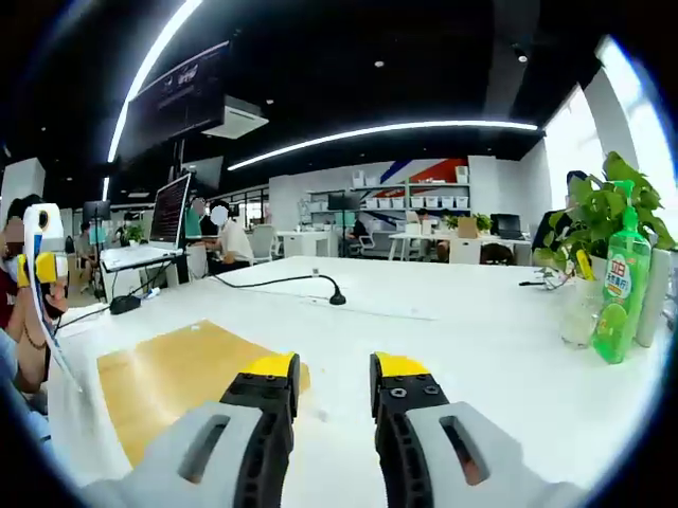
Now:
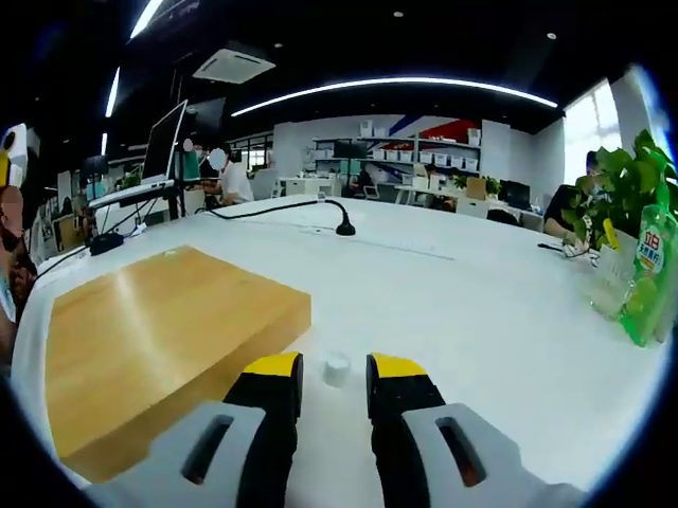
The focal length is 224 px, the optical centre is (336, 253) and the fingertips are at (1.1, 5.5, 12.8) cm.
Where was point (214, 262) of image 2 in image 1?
[235, 340]
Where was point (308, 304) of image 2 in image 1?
[307, 371]
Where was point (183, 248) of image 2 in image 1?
[205, 323]
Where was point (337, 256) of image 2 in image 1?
[332, 326]
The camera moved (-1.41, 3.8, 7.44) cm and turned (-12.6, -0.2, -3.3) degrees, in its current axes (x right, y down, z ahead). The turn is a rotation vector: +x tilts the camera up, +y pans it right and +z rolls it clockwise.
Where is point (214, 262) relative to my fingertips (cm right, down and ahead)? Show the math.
Match in image 1: (235, 340)
Lens distortion: too large to triangulate
Estimated depth ≈ 20.6 cm
Right of the camera ≈ -12.5 cm
Down from the camera ≈ 1.0 cm
From the fingertips = (right, down, depth) − fingertips = (-12.5, 1.0, 20.6) − (1.1, 5.5, 12.8) = (-13.6, -4.5, 7.8) cm
Is that point where the fingertips would close? no
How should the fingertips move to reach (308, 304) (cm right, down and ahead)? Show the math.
Match in image 1: (307, 371)
Lens distortion: small
Corrected for the turn = (307, 371) rotated by (12.6, 0.2, 3.3) degrees = (305, 312)
Disparity in y = 312 − 304 = 8 px, too small to triangulate
Estimated depth ≈ 16.2 cm
Right of the camera = (x − centre x) × depth / focal length = (308 − 336) × 16.2 / 224 = -2.0 cm
Down from the camera = (y − centre y) × depth / focal length = (304 − 253) × 16.2 / 224 = 3.7 cm
From the fingertips = (right, down, depth) − fingertips = (-2.0, 3.7, 16.2) − (1.1, 5.5, 12.8) = (-3.1, -1.8, 3.4) cm
Is that point where the fingertips would close? no
